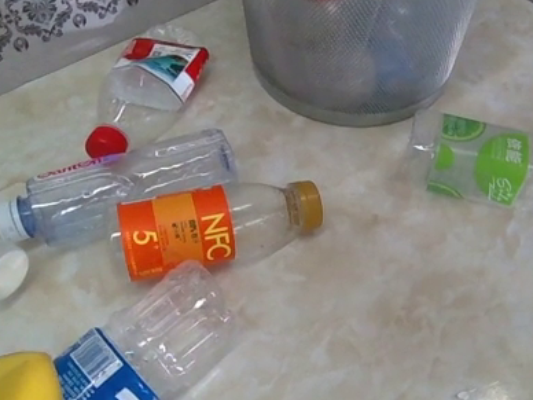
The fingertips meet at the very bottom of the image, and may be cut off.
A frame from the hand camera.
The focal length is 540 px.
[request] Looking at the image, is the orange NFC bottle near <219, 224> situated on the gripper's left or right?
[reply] left
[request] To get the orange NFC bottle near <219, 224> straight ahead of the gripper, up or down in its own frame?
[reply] down
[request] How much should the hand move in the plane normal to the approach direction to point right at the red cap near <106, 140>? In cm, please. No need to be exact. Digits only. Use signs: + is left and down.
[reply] +18, +9
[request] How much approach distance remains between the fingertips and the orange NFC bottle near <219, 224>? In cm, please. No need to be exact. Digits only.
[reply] 26
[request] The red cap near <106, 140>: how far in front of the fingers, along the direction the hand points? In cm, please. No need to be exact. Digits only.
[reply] 35
